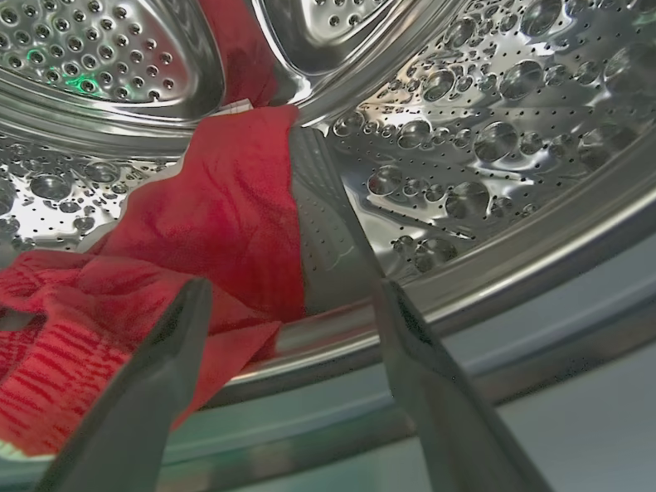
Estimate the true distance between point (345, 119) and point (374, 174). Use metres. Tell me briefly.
distance from point (345, 119) to point (374, 174) is roughly 0.061 metres
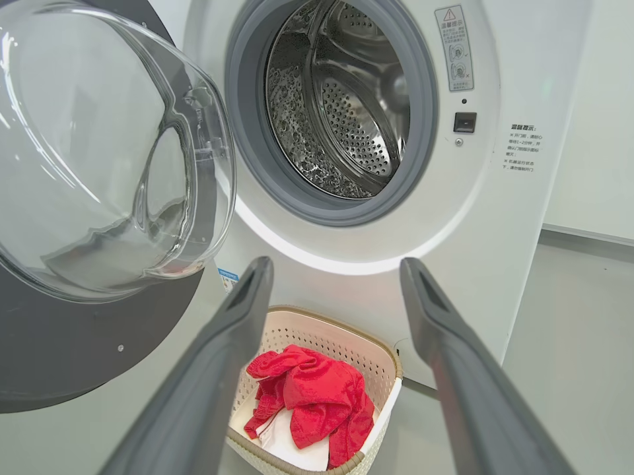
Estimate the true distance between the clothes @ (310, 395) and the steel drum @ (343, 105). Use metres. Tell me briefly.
distance from the clothes @ (310, 395) to the steel drum @ (343, 105) is roughly 0.674 metres
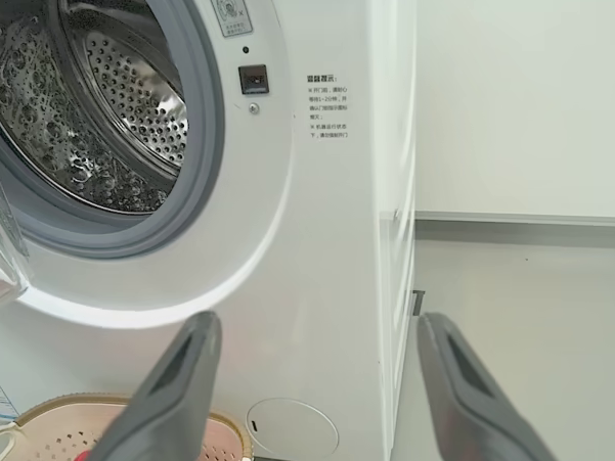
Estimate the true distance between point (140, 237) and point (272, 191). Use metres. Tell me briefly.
distance from point (140, 237) to point (272, 191) is roughly 0.149 metres
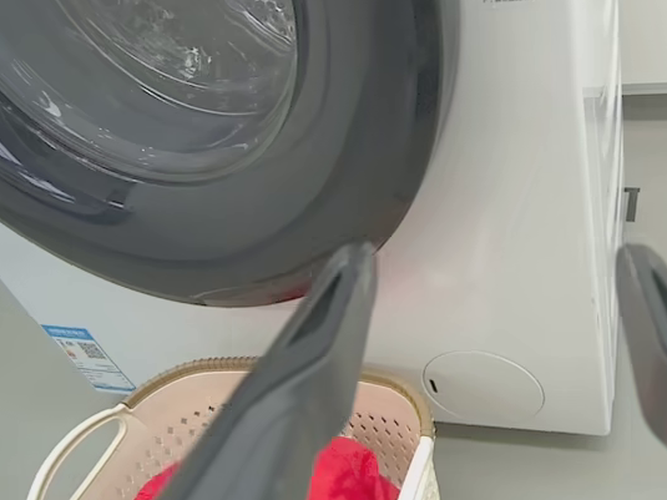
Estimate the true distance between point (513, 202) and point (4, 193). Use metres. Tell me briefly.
distance from point (513, 202) to point (4, 193) is roughly 0.388 metres
